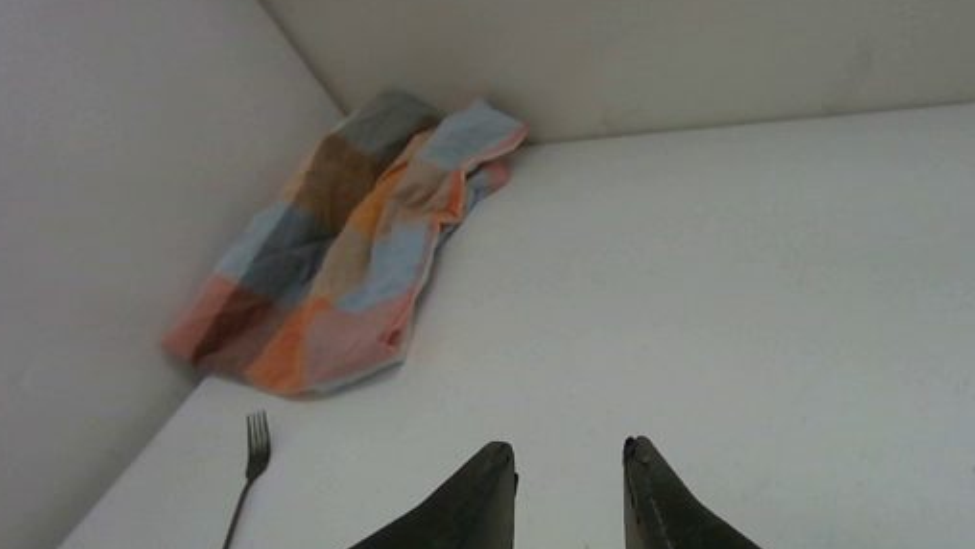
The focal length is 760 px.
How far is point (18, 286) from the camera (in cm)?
67.6
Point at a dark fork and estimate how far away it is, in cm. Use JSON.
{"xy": [256, 423], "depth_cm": 68.1}
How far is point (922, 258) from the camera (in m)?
0.508
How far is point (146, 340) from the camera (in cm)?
77.1
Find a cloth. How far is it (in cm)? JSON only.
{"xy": [304, 311], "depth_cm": 72.8}
